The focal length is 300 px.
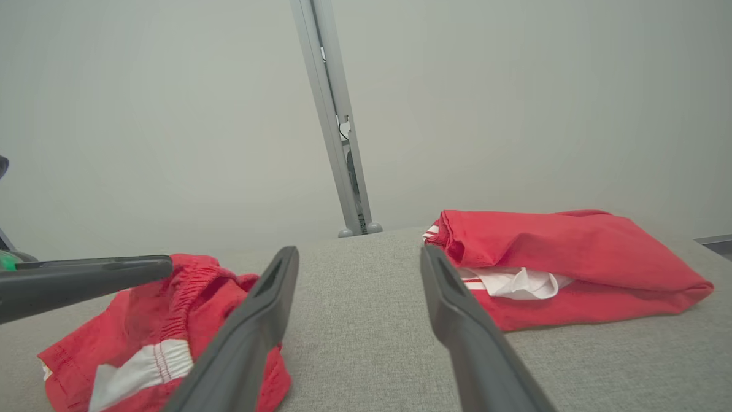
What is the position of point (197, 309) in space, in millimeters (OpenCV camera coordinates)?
(-111, 68, 190)

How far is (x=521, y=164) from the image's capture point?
0.684m

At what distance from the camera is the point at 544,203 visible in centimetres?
71.9

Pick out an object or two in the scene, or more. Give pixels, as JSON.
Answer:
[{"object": "garment", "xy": [147, 344]}]

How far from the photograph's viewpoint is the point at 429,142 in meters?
0.671

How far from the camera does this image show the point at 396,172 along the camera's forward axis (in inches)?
27.54

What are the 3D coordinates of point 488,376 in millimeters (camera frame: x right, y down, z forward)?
(25, 35, 60)

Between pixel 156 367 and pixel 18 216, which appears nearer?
pixel 156 367

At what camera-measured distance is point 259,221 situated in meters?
0.740

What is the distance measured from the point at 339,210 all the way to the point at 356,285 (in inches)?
16.61

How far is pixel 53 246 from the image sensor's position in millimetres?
779

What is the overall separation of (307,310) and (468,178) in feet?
1.736

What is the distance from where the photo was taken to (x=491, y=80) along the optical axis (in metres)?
0.619

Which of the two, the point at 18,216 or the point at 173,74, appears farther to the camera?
the point at 18,216

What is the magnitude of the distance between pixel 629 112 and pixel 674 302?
1.887ft

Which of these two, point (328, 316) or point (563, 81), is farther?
point (563, 81)

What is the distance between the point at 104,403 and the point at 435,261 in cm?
18.7

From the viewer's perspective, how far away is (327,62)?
0.617 m
